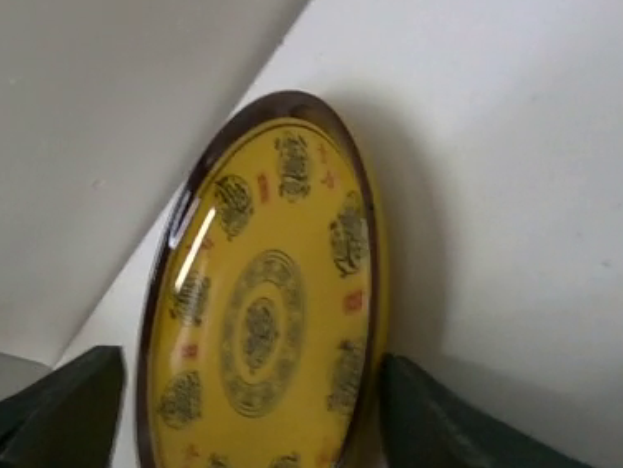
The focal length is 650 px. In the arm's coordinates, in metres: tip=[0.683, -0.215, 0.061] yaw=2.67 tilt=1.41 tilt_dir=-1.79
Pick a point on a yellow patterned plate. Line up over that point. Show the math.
Yellow patterned plate: at (261, 346)
Where the gripper would land: (347, 386)
Error right in the picture ≈ -0.046 m
Error up in the picture ≈ 0.024 m
Picture right, in the arm's axes = (cos(yaw), sin(yaw)) = (cos(2.67), sin(2.67)) = (-0.891, 0.454)
Picture up, in the arm's axes = (-sin(yaw), cos(yaw)) = (-0.454, -0.891)
Move = error right * picture right + error up * picture up = -0.046 * (-0.891, 0.454) + 0.024 * (-0.454, -0.891) = (0.030, -0.042) m
Target = tip + move = (0.683, -0.215) + (0.030, -0.042) = (0.713, -0.257) m
Distance to move = sqrt(0.030^2 + (-0.042)^2) = 0.052 m
Lined up before moving (within 0.02 m)? 0.052 >= 0.02, so no
